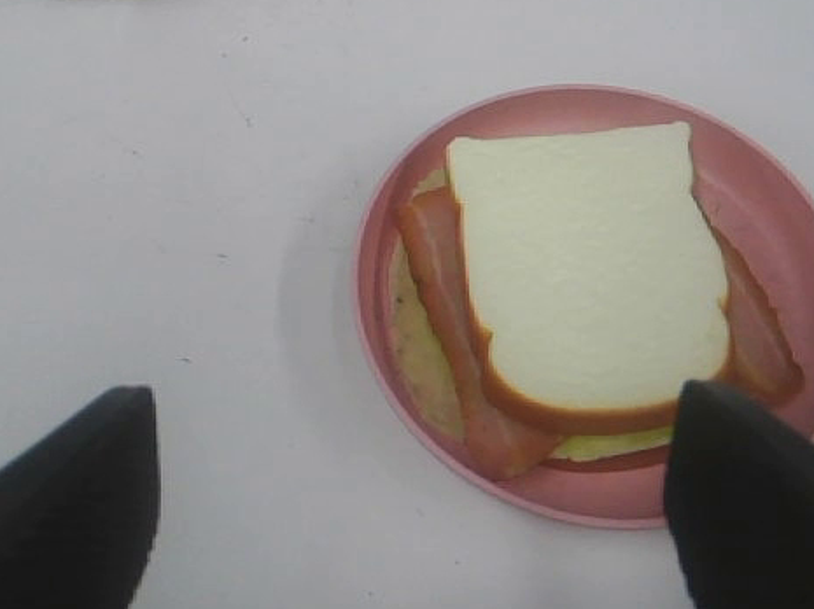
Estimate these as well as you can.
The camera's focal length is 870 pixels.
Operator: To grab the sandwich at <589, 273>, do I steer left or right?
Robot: Right
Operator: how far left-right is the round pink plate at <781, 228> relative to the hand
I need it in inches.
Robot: 6.7 in right
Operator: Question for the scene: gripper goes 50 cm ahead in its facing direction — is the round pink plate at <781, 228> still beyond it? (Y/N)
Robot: N
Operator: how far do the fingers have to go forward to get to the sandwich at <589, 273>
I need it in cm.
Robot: 21.2 cm
